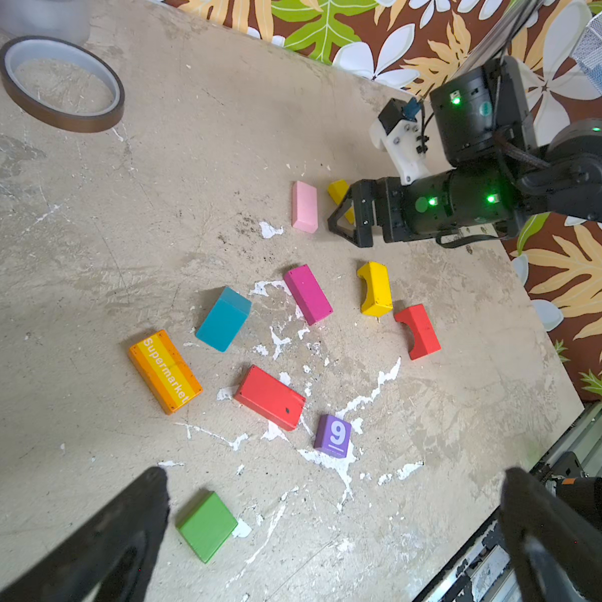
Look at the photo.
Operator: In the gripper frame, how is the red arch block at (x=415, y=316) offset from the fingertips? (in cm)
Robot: The hand-frame displacement from the fingertips to the red arch block at (x=415, y=316) is 10.7 cm to the right, 12.5 cm down and 31.1 cm forward.
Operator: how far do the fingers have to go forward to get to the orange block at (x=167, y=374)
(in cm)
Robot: It's 15.0 cm.
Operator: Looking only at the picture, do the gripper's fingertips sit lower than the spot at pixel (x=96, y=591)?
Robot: No.
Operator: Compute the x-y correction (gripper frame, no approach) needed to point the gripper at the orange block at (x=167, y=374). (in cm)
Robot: To center the orange block at (x=167, y=374) on the tool axis, the gripper moves 12.7 cm to the left and 8.0 cm down.
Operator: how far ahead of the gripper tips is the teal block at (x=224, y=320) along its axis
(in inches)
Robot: Approximately 7.9 in.
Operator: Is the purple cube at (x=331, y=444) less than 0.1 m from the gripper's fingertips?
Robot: No
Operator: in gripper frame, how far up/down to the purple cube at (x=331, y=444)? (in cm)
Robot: The up/down offset of the purple cube at (x=331, y=444) from the tool axis, in the gripper frame, is 17.0 cm down.
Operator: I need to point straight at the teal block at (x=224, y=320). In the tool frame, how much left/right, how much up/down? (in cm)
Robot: In the gripper frame, pointing the fingers straight at the teal block at (x=224, y=320) calls for a shift of 9.5 cm to the left and 6.5 cm down.
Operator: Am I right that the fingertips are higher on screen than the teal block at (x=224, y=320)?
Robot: No.
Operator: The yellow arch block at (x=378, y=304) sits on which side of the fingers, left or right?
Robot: Right for the yellow arch block at (x=378, y=304).
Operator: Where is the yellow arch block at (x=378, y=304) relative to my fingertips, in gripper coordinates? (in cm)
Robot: Move the gripper 5.7 cm to the right, 10.0 cm down and 29.5 cm forward.
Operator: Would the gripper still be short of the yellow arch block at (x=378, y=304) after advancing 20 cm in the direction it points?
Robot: Yes
